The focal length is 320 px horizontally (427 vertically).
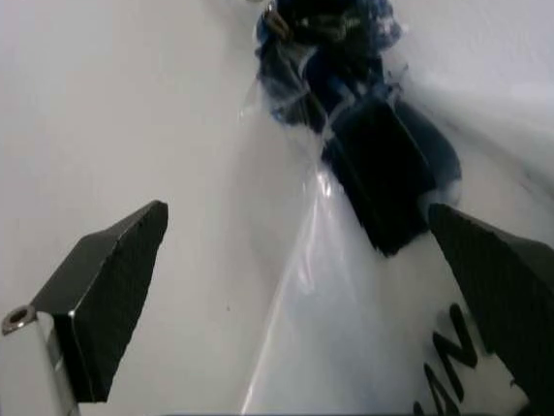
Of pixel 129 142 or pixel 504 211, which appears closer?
pixel 504 211

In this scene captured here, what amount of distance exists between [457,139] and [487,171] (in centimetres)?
1.5

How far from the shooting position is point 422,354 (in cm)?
14.6

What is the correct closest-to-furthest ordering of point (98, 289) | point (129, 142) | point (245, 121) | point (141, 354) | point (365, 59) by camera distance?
point (98, 289)
point (365, 59)
point (245, 121)
point (129, 142)
point (141, 354)

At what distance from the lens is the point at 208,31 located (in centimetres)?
16.6

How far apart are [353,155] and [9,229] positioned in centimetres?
36.2

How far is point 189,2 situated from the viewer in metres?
0.17

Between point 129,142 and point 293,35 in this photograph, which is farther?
point 129,142

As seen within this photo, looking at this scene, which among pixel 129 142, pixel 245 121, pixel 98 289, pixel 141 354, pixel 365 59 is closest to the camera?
pixel 98 289

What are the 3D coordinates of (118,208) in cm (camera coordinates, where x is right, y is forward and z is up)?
(-12.2, 23.4, -0.1)

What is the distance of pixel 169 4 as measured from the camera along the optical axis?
17.1cm

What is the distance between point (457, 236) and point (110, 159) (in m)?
0.22

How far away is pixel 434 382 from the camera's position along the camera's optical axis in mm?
147

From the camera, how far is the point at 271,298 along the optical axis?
19.8 centimetres

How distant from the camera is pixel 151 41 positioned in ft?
0.60

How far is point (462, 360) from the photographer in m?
0.14

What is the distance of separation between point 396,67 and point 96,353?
0.420 ft

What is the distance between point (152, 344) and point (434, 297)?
0.22 m

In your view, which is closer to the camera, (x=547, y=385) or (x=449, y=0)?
(x=547, y=385)

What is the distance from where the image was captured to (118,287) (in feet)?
0.28

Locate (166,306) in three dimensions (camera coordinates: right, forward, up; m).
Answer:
(-0.087, 0.242, -0.058)

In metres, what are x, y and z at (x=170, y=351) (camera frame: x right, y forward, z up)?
(-0.088, 0.255, -0.089)

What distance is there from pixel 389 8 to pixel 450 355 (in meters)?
0.12
